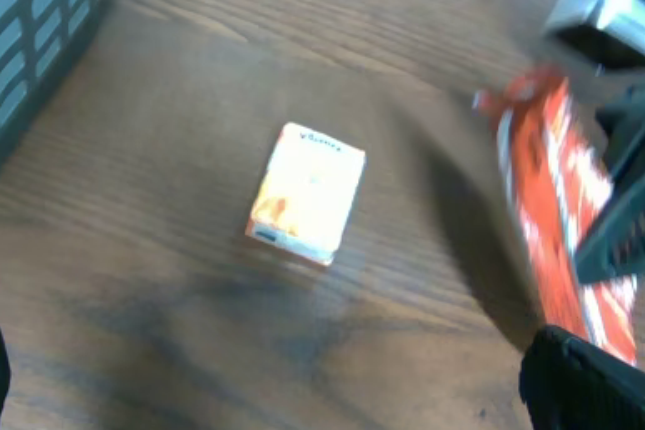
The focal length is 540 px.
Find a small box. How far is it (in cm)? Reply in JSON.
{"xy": [300, 210], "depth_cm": 30.4}
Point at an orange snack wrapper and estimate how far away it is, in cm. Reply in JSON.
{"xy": [555, 179], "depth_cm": 21.7}
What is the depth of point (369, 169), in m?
0.356
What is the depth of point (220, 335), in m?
0.283
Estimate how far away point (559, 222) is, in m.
0.218
